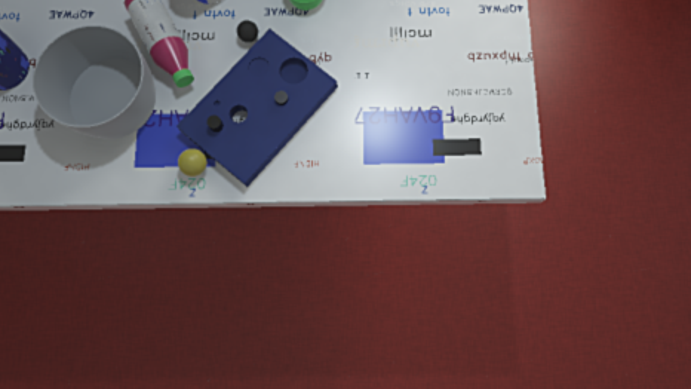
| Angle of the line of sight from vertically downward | 13 deg |
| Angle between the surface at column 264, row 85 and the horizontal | 1 deg |
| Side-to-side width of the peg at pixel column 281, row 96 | 0.8in |
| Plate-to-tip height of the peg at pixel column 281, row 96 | 0.4in |
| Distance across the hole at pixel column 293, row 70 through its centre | 1.8in |
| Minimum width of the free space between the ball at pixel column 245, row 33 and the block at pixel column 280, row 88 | 0.4in |
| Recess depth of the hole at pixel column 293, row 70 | 0.6in |
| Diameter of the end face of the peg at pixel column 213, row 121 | 0.8in |
